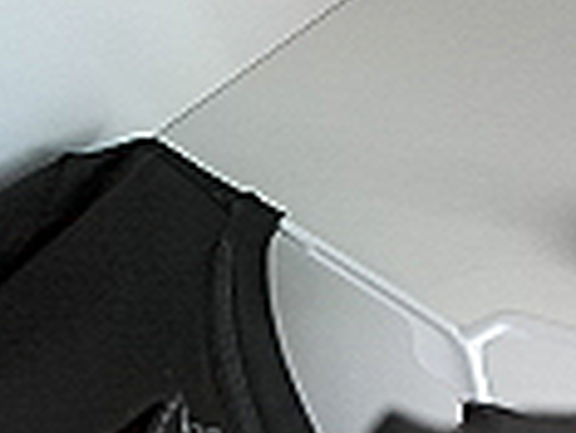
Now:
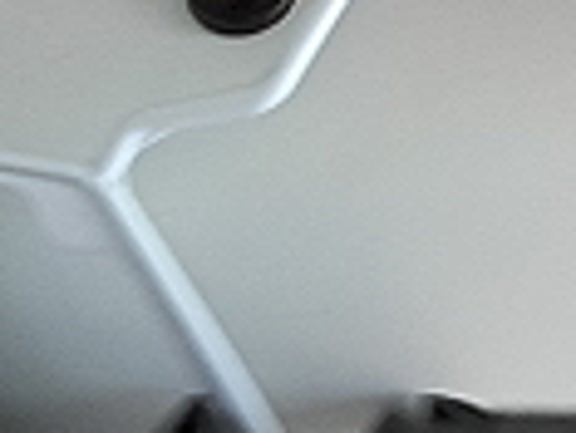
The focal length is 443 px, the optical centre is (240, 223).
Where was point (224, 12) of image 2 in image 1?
out of view
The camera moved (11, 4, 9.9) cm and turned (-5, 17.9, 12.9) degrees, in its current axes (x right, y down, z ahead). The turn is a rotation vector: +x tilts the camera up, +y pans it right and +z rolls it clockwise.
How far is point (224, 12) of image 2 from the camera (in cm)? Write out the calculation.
In image 1: out of view, so can't triangulate
Depth: about 14.9 cm
